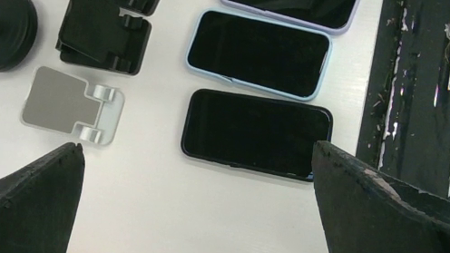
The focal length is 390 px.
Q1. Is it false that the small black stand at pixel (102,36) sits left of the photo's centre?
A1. no

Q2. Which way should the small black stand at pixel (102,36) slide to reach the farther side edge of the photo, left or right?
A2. right

